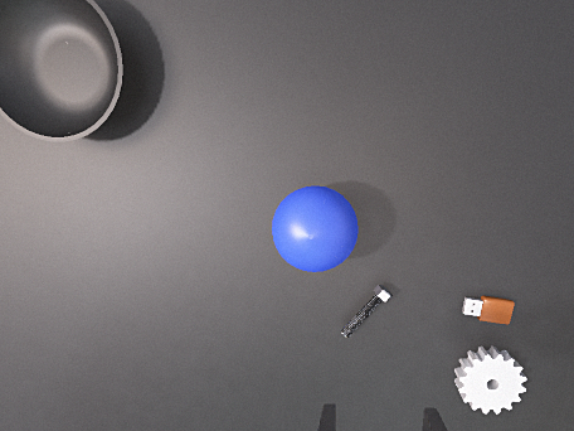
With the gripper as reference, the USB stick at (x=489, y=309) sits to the right.
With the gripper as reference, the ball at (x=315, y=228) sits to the left.
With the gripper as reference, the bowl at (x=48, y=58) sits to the left.
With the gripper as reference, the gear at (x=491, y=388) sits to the right.
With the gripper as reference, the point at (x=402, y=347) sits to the right.
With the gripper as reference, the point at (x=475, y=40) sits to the right.
